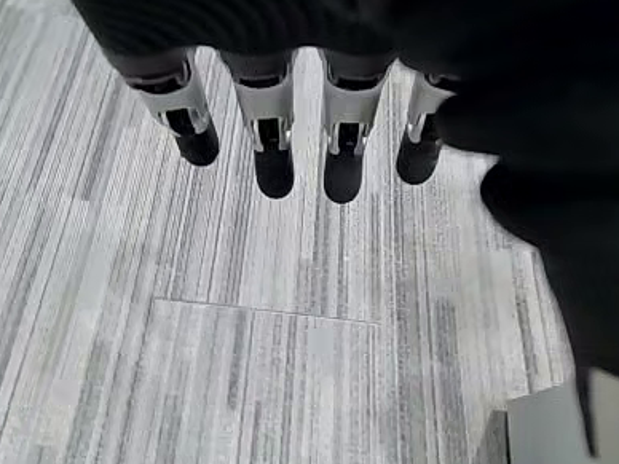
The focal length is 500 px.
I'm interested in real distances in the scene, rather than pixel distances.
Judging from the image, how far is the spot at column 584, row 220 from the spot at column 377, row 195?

The distance is about 66.0 cm.

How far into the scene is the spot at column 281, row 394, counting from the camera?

Its depth is about 58.1 cm.

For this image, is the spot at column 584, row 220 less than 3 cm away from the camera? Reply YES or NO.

NO

